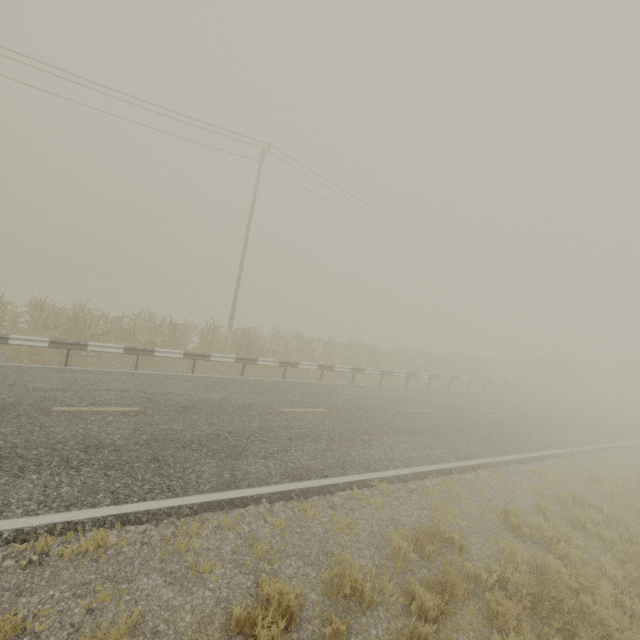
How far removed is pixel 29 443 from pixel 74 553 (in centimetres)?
290

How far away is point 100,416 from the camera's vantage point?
24.7 ft

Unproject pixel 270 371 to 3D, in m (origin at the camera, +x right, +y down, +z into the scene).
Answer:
(-2.42, 2.52, 15.67)

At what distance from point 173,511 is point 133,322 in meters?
12.0

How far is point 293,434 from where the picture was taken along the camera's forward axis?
8.88 metres

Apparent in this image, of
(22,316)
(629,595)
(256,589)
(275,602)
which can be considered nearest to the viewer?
(275,602)

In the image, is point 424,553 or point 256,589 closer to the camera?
point 256,589

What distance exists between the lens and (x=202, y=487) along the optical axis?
19.7 ft

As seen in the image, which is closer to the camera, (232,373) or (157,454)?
(157,454)

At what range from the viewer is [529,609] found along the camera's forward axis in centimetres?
465

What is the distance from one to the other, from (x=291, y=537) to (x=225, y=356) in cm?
860

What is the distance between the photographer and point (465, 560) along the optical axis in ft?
19.2

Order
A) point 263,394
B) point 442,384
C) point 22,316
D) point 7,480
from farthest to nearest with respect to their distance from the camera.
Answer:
point 442,384, point 22,316, point 263,394, point 7,480

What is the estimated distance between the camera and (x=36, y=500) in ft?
16.0

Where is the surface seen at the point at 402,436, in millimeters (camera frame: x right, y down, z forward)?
(2717, 3837, 10539)

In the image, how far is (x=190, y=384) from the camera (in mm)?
11078

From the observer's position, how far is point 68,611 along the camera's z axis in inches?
144

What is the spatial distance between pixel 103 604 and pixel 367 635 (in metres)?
3.28

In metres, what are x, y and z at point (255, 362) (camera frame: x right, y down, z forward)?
(-2.78, 1.83, 13.81)

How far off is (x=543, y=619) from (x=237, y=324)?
32.5 meters

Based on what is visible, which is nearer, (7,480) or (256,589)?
(256,589)

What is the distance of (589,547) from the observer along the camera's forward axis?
7.11 meters
